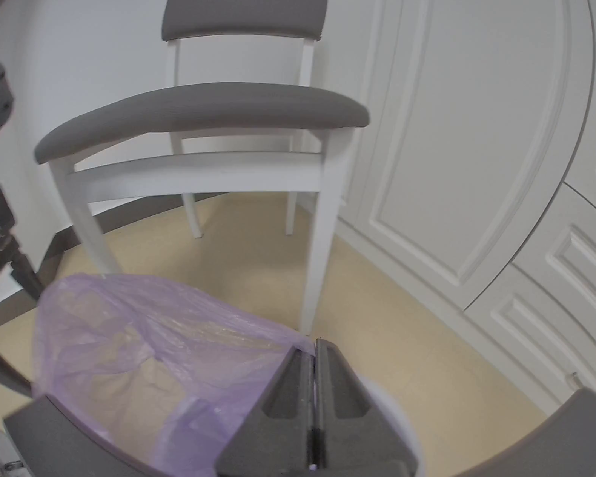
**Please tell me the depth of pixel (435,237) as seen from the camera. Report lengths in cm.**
The camera is 39.5 cm from pixel (435,237).

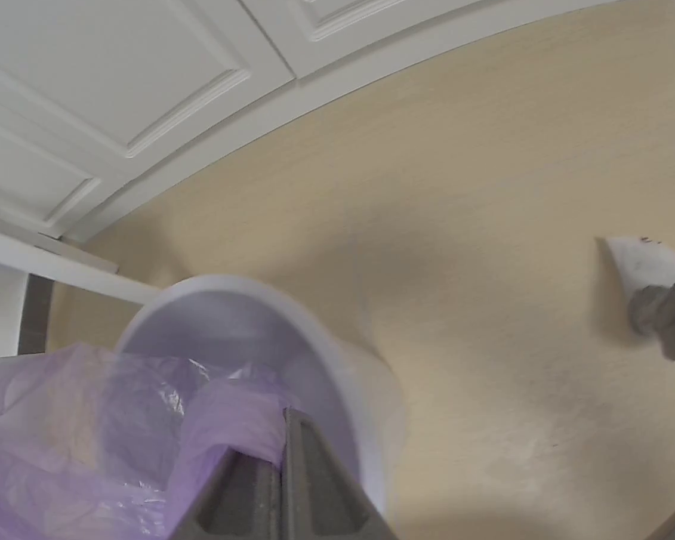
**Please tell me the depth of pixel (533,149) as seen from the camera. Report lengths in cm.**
The camera is 36.4 cm from pixel (533,149).

